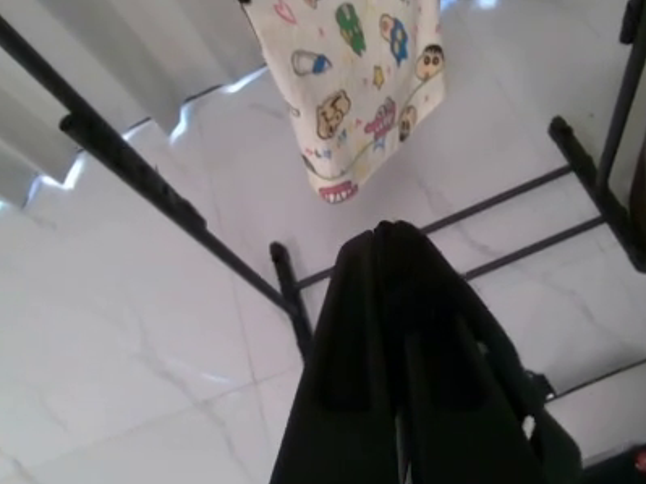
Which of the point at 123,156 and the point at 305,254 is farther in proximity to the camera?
the point at 305,254

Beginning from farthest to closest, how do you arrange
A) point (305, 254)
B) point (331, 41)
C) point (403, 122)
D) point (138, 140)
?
point (138, 140)
point (305, 254)
point (403, 122)
point (331, 41)

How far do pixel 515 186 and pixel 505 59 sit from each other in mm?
363

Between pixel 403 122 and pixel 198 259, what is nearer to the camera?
pixel 403 122

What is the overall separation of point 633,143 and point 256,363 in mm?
944

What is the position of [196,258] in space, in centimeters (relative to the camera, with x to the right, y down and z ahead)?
(-31.7, 4.2, 133.9)

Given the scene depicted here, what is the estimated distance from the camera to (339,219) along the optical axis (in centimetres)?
127.1

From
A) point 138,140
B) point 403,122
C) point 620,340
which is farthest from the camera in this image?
point 138,140

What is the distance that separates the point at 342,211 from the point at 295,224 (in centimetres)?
12.0

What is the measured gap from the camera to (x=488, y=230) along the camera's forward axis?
1146mm

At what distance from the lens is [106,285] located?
138.4cm

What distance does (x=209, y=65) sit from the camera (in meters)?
1.49

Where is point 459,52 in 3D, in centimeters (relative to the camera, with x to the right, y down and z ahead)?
(34.9, -48.4, 136.2)

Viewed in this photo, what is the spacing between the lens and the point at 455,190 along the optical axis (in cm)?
121.0

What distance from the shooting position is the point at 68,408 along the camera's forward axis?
1.27m

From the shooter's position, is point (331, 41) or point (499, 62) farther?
point (499, 62)

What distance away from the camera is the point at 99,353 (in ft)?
4.28

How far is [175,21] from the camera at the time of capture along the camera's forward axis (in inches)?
53.11

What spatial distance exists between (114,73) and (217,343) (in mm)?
736

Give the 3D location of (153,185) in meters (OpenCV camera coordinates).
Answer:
(-0.226, -0.075, 0.714)

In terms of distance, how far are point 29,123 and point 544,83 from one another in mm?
1318

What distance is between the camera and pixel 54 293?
141.9cm

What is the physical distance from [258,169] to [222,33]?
1.223 ft
